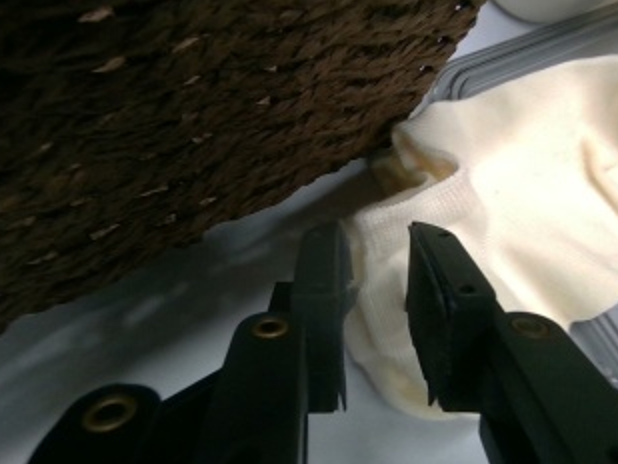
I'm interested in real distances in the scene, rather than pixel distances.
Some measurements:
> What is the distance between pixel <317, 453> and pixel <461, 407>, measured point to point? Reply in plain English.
Best guess: 5.7cm.
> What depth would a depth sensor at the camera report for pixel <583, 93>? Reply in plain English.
Roughly 15.5cm.
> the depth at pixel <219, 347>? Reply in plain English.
About 12.4cm from the camera.
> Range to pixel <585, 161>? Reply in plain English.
I'd estimate 15.3cm.
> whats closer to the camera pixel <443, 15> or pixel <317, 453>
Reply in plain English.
That would be pixel <443, 15>.
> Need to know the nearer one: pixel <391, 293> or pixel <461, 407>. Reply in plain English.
It's pixel <461, 407>.
